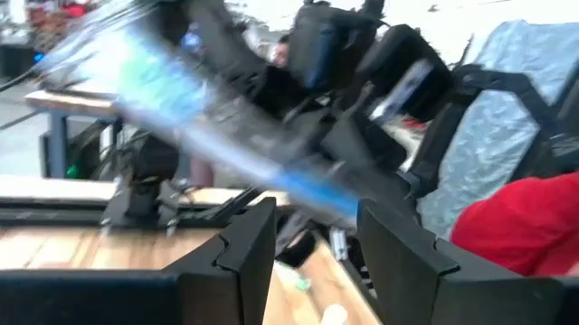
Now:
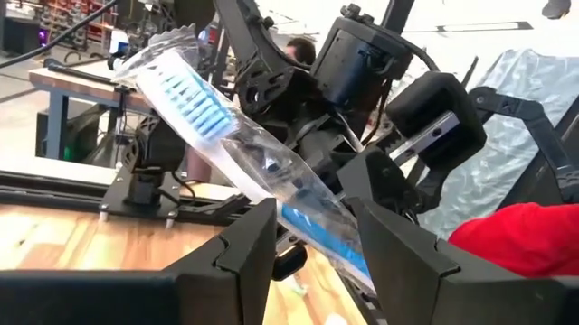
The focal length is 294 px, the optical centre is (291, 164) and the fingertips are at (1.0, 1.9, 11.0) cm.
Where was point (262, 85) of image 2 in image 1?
[240, 88]
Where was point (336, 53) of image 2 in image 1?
[302, 39]
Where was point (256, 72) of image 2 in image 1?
[233, 78]
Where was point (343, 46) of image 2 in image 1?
[307, 31]
